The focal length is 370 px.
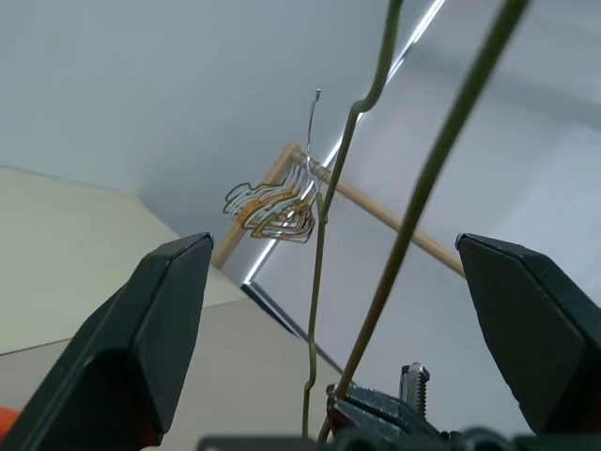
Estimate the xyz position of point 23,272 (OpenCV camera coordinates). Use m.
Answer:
(-0.317, 0.052, 0.420)

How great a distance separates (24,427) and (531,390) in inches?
3.45

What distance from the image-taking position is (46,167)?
0.65 metres

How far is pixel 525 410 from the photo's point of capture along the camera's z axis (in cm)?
7.5

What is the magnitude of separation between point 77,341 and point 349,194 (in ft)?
2.56

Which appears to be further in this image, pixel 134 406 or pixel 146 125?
pixel 146 125

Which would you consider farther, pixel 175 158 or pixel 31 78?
pixel 175 158

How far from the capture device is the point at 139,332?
62mm

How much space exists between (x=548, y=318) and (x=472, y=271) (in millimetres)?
33

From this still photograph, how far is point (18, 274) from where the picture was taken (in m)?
0.41

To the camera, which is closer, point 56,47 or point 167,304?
point 167,304

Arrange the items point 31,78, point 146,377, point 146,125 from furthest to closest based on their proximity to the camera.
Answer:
1. point 146,125
2. point 31,78
3. point 146,377

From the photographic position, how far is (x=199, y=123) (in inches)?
35.03

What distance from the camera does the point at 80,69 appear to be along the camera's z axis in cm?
60.3

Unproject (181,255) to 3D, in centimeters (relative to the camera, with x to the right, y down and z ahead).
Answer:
(-2.6, 0.6, 8.3)

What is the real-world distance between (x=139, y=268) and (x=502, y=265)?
80mm

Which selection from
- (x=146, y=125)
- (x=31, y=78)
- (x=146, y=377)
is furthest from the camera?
(x=146, y=125)

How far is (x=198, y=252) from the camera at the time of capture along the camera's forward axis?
0.314 ft

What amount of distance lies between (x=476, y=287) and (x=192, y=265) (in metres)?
0.07

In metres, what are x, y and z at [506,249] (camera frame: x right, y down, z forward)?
(0.048, 0.005, 0.085)

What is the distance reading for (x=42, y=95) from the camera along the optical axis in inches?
22.88

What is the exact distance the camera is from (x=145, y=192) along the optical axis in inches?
34.81

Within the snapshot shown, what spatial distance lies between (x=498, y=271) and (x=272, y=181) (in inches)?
31.37
